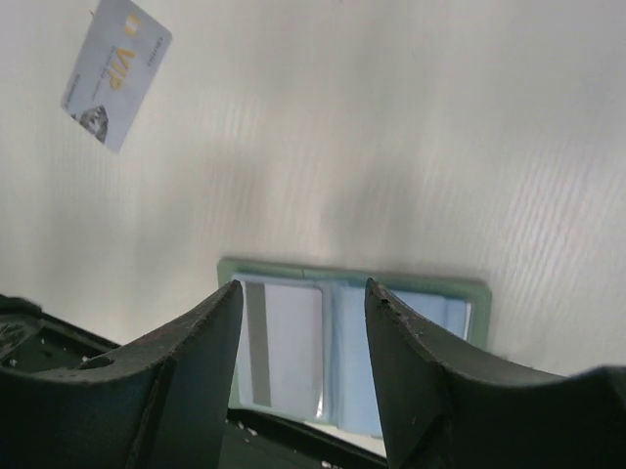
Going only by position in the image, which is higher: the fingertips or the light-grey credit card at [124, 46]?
the light-grey credit card at [124, 46]
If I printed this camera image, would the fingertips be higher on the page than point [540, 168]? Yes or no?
no
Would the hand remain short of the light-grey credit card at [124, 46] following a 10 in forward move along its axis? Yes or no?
no
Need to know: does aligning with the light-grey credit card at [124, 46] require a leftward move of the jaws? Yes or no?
yes
